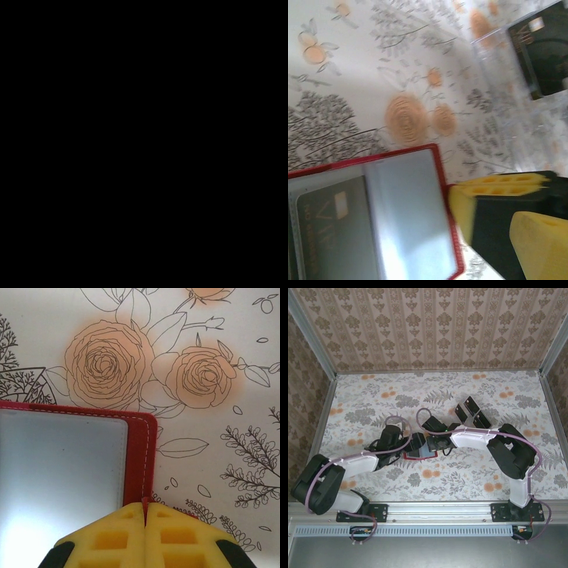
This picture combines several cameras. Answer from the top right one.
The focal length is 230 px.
<question>Is the spare cards seen at [548, 49] positioned less than 0.1 metres from the arm's fingertips?
(a) No
(b) Yes</question>
<answer>(a) No</answer>
